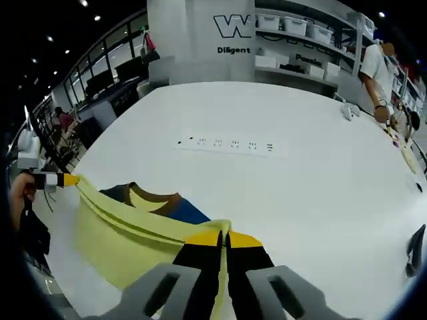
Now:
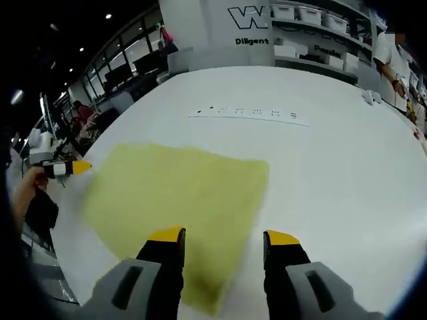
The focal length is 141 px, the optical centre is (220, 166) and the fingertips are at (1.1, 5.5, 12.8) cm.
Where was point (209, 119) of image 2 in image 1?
[188, 152]
